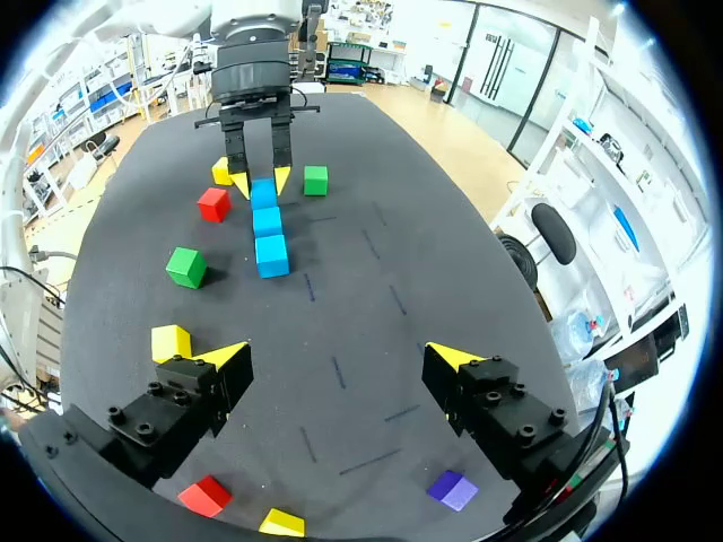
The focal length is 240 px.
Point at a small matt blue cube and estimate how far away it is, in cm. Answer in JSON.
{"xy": [272, 259], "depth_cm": 21.6}
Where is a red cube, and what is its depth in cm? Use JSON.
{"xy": [215, 203], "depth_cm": 24.7}
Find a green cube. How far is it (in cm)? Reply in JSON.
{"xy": [186, 264], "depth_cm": 19.8}
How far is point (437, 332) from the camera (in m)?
0.227
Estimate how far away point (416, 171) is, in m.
0.387
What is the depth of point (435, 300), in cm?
24.8
